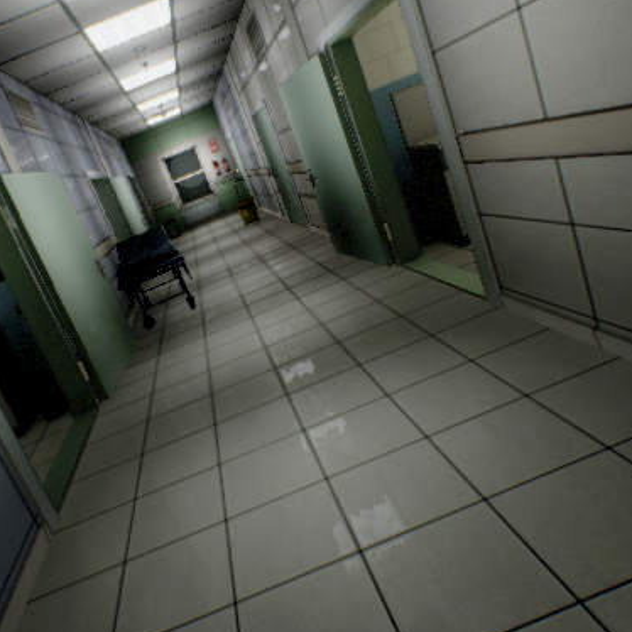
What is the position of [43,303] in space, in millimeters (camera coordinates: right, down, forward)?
(-2196, -101, 4067)

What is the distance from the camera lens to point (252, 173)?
12.7 metres

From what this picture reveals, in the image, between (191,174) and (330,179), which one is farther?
(191,174)

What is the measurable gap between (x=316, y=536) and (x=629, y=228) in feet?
5.77

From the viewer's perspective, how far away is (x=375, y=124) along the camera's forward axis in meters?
4.83

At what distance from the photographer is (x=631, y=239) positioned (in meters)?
2.38

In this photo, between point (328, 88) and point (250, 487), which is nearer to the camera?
point (250, 487)

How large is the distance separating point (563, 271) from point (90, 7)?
465 centimetres

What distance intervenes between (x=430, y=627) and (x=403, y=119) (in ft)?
14.8

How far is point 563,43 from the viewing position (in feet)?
7.33

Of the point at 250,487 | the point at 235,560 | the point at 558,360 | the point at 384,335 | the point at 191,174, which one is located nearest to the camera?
the point at 235,560

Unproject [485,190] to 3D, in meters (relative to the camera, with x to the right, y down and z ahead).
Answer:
(0.95, -0.73, 3.26)

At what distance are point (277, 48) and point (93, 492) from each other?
5.29m

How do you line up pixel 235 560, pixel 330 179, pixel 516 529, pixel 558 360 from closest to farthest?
pixel 516 529 < pixel 235 560 < pixel 558 360 < pixel 330 179

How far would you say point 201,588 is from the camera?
2.14 metres

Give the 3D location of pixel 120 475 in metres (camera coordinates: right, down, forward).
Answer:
(-1.20, 0.97, 3.20)

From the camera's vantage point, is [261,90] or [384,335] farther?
[261,90]

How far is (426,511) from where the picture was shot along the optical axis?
219 cm

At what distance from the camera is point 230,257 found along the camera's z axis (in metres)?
9.14

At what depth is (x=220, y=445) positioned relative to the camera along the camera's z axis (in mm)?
3165

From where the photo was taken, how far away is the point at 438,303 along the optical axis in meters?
4.10

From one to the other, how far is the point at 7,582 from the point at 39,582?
196mm

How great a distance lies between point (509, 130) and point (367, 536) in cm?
196
